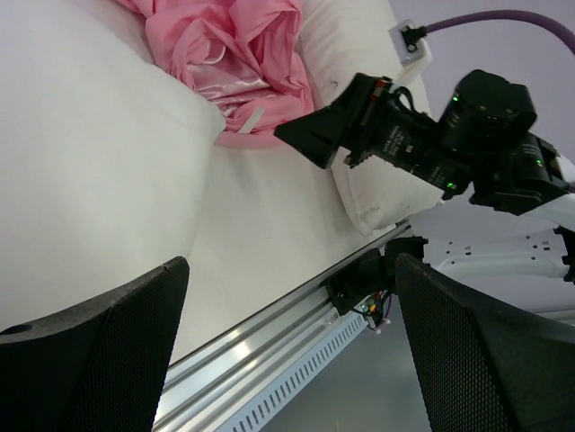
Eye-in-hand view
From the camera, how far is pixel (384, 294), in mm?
729 mm
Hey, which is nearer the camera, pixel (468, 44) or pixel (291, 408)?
pixel (291, 408)
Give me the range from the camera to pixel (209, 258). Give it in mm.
476 mm
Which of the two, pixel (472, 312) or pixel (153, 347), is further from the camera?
pixel (153, 347)
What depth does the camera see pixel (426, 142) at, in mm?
359 mm
